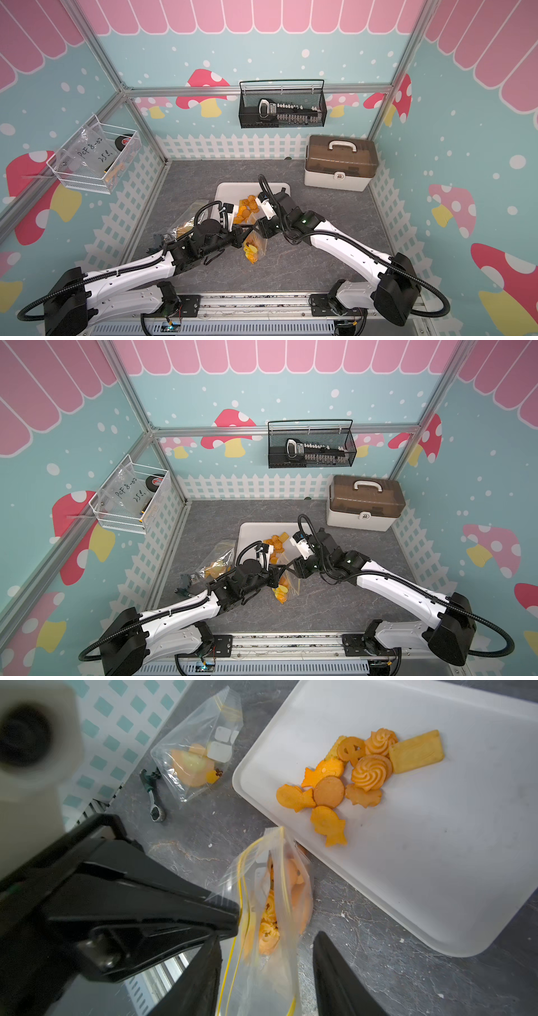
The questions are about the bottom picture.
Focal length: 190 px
How far is it, along the gripper's heading, from the fingertips to the tray at pixel (436, 854), in m? Number only. Answer: 0.130
is the tray at pixel (436, 854) more right than the gripper fingers Answer: yes
